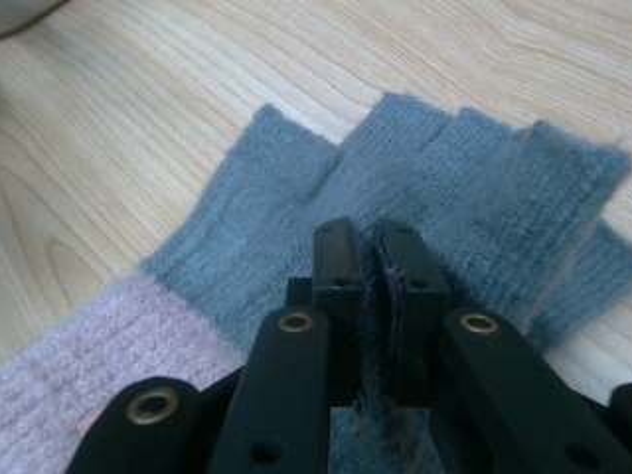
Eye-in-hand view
**Question:** Which one is less deep in the scene, the spot at <405, 241> or the spot at <125, 224>?
**Answer:** The spot at <405, 241>, it seems.

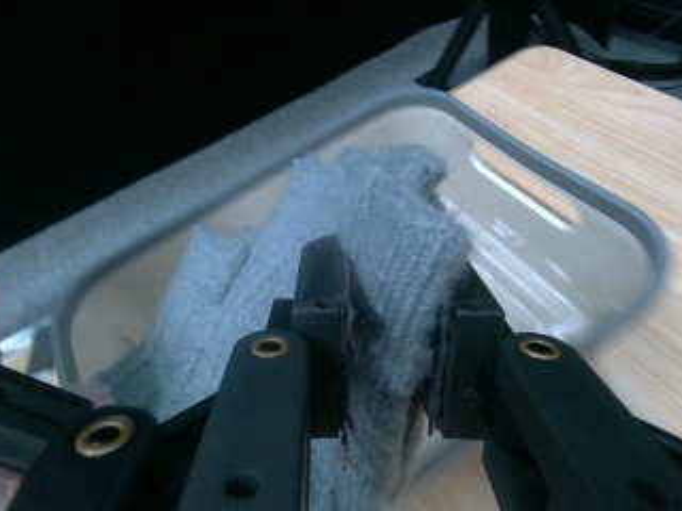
**Question:** Which one is less deep in the scene, the spot at <56, 269> or the spot at <476, 490>?
**Answer:** The spot at <476, 490>, it seems.

